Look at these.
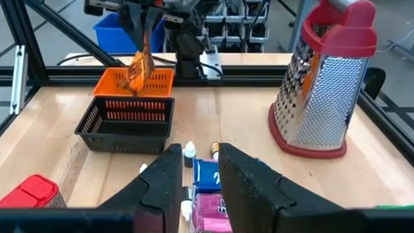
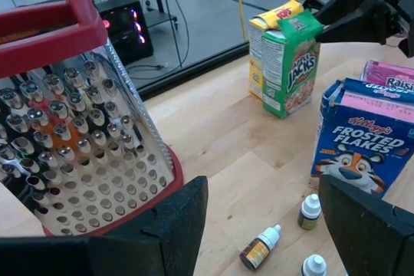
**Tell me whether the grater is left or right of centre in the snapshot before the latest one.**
Right

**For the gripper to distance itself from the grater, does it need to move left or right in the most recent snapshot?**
Right

